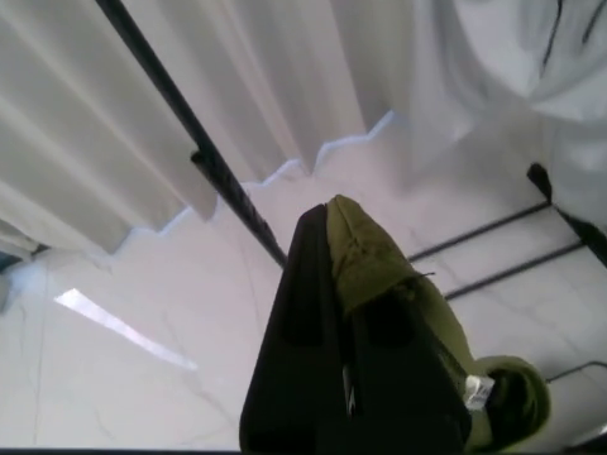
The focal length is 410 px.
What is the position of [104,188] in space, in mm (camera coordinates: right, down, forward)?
(-646, -124, 1309)

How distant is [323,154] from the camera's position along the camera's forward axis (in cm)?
148.7

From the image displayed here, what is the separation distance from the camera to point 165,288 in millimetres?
1389

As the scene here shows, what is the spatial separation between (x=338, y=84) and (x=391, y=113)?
0.28 m

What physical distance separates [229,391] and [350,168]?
812mm

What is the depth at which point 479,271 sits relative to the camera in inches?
44.34

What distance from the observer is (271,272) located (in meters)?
1.31

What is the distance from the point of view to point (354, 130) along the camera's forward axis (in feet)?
4.74

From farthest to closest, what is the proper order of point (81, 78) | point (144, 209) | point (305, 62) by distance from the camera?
1. point (144, 209)
2. point (305, 62)
3. point (81, 78)

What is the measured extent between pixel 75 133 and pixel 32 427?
3.064 feet

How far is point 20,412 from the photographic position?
1.30 metres

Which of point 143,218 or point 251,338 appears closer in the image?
point 251,338

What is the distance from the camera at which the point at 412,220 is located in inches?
49.64

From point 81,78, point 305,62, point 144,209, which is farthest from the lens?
point 144,209

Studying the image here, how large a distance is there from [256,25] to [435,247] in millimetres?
775

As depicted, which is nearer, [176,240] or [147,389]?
[147,389]

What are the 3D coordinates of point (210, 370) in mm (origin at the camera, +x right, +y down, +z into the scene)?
(-273, 423, 1194)

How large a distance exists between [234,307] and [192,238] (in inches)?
13.28

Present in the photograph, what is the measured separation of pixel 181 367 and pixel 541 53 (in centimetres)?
116.6

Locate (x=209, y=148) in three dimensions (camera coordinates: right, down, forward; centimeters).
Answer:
(-13.0, -10.9, 56.5)

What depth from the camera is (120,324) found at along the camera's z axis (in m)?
1.36

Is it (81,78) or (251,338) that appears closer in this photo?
(81,78)

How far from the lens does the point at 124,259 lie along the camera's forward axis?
1502mm
